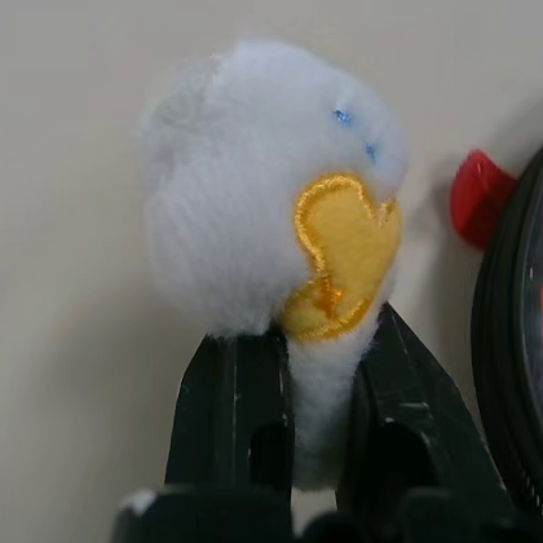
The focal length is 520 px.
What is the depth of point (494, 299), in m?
0.123
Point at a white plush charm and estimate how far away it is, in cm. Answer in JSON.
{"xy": [277, 157], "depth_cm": 6.9}
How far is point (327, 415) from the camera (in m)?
0.069
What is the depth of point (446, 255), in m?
0.144
